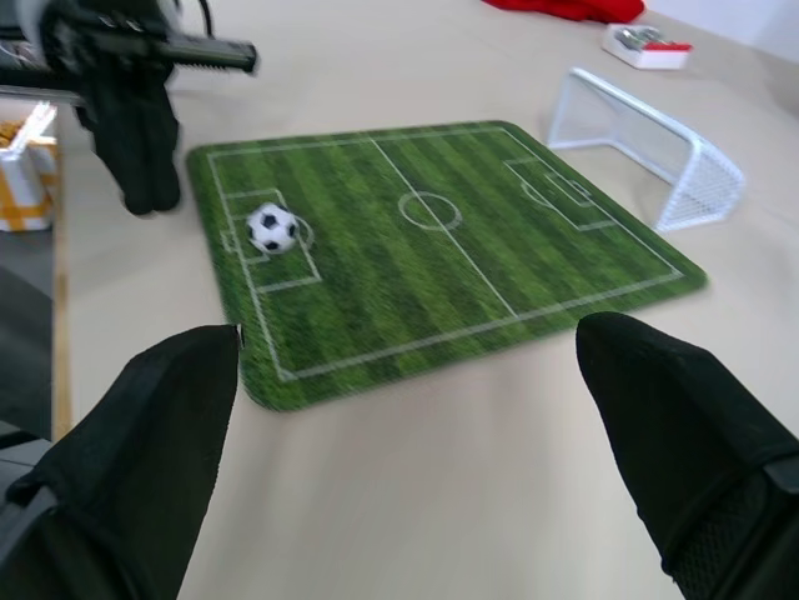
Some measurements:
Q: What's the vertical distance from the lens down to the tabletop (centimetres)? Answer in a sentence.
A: The camera is 15.3cm above the tabletop.
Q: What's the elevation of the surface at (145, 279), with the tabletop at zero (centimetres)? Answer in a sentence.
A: Relative to the tabletop, the height of the surface at (145, 279) is 0.0cm.
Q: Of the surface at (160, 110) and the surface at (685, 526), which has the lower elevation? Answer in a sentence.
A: The one that's lower is the surface at (160, 110).
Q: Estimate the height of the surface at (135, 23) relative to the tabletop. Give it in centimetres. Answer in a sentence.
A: Relative to the tabletop, the height of the surface at (135, 23) is 8.7cm.
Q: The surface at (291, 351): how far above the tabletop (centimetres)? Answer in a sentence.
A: Relative to the tabletop, the height of the surface at (291, 351) is 0.0cm.
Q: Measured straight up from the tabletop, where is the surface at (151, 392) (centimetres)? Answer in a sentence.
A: Measured up from the tabletop, the surface at (151, 392) is at 9.3cm.
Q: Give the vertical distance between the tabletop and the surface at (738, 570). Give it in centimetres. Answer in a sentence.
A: Relative to the tabletop, the height of the surface at (738, 570) is 9.2cm.
